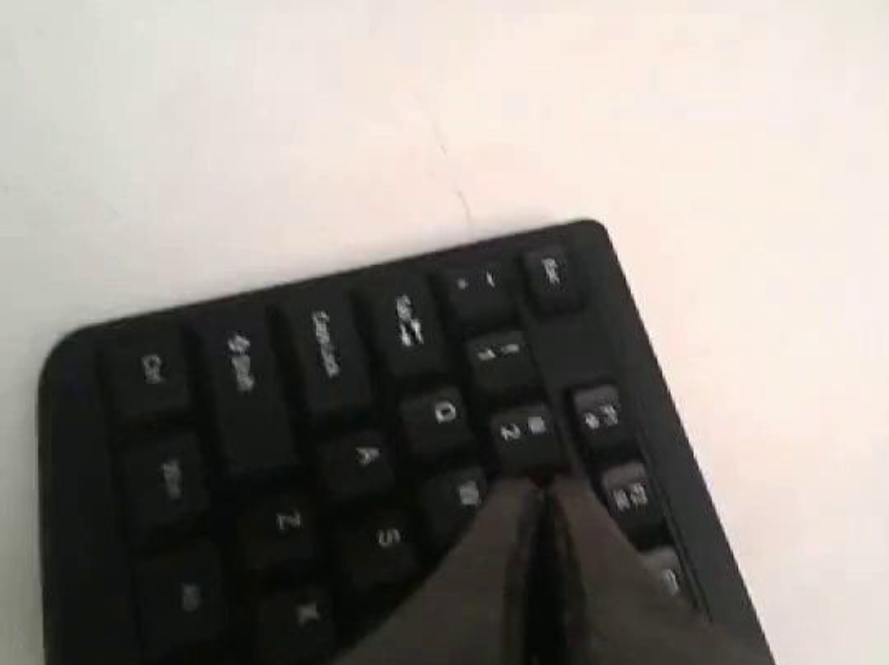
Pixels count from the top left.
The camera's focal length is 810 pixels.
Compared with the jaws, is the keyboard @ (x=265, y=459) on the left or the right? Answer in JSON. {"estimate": "left"}
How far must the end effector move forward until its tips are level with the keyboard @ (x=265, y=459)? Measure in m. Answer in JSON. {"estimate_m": 0.059}
